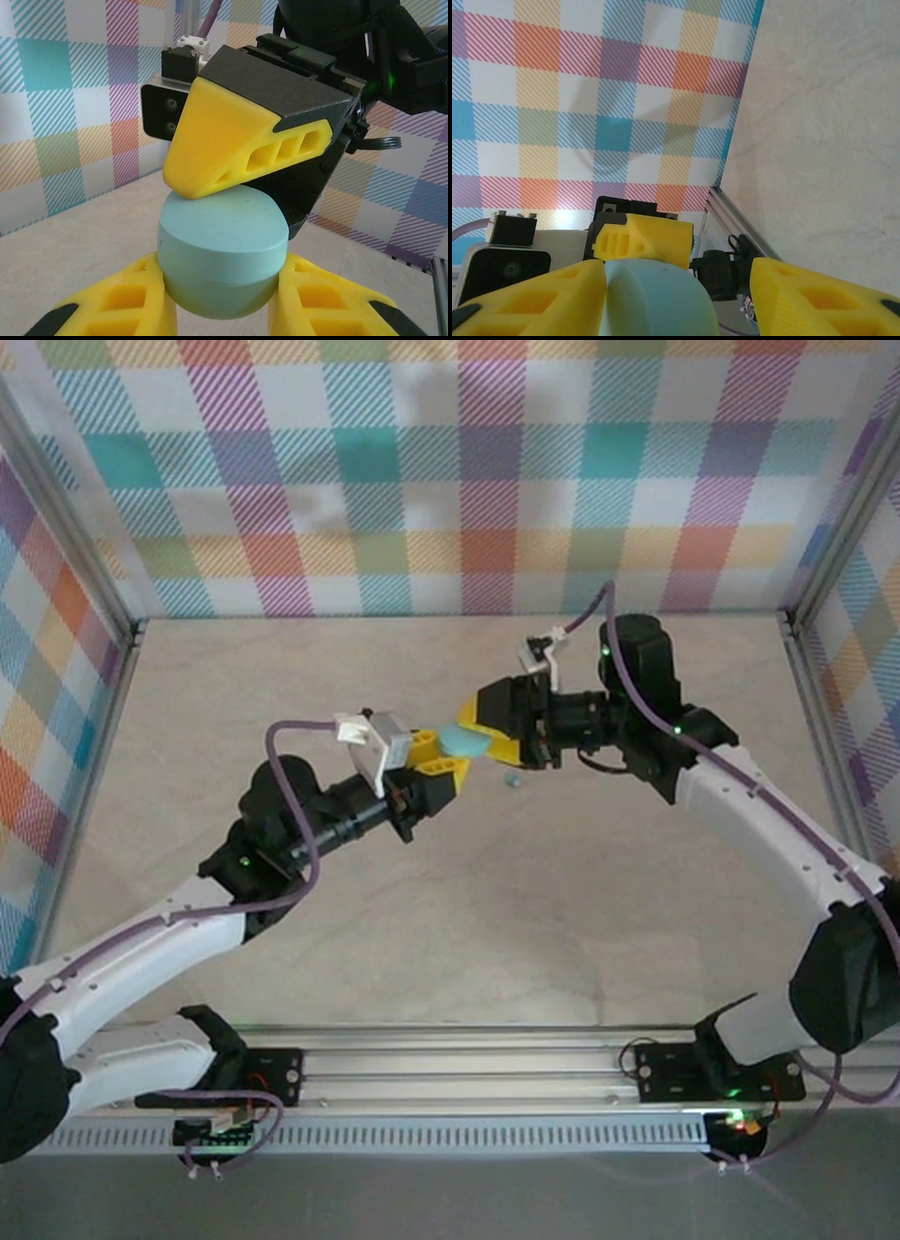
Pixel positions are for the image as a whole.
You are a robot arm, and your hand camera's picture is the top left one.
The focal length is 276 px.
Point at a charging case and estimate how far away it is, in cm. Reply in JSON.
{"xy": [220, 245], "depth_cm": 6.8}
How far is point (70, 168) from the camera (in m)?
0.608
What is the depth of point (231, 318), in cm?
7.4
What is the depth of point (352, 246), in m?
0.613
